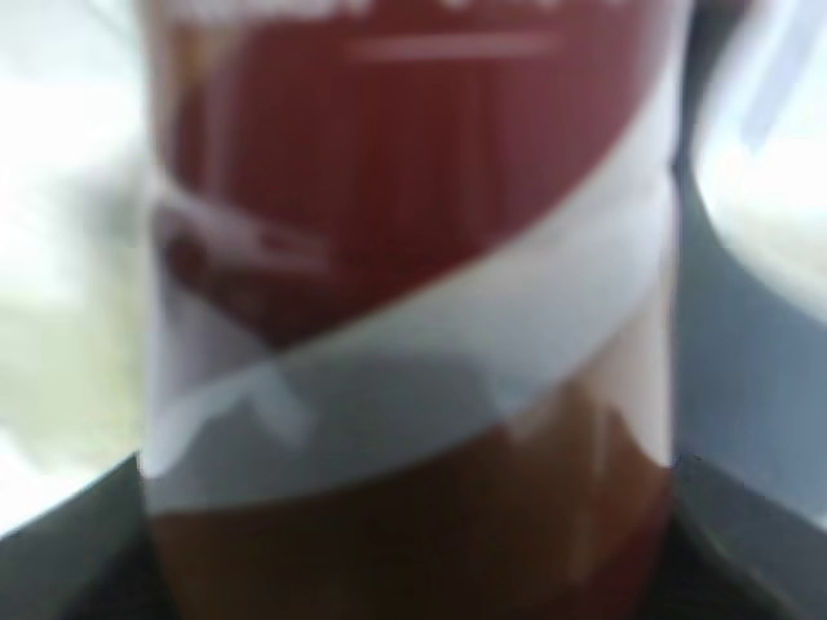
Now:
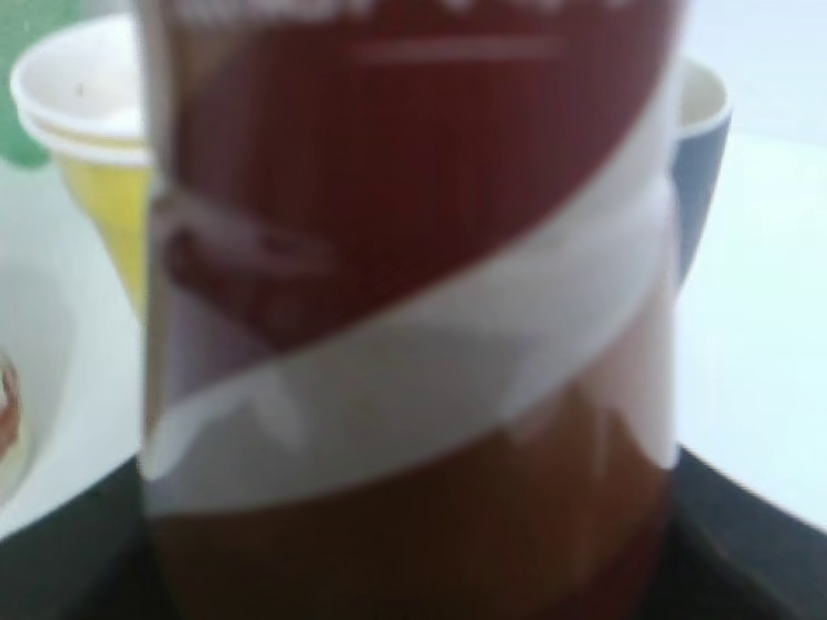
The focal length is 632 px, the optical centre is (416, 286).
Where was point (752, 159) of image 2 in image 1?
out of view
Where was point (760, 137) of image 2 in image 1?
out of view
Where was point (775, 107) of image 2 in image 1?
out of view
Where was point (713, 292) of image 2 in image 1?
out of view
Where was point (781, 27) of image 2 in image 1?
out of view
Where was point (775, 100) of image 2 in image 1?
out of view
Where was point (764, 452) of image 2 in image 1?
out of view
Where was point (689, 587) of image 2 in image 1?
on the gripper
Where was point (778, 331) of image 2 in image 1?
out of view
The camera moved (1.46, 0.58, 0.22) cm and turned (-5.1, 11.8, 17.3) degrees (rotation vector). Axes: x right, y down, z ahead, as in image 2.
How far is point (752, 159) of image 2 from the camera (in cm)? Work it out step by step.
Match in image 1: out of view, so can't triangulate
Depth by eye ≈ 32.0 cm
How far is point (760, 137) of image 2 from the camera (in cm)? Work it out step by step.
Match in image 1: out of view, so can't triangulate
Depth by eye ≈ 33.6 cm
